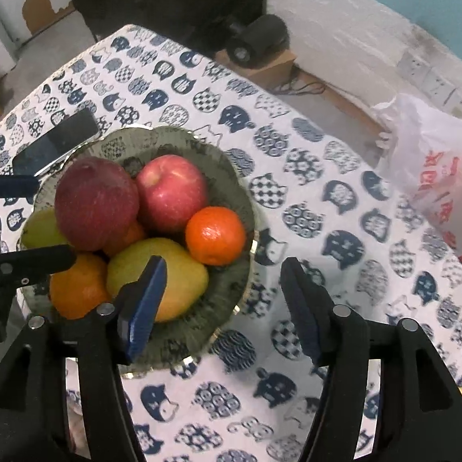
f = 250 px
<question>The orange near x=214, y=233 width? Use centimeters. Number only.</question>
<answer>4.7</answer>
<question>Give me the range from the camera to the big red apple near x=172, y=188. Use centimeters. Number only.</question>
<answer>20.2</answer>
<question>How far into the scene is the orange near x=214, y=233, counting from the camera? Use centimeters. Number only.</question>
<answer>18.4</answer>
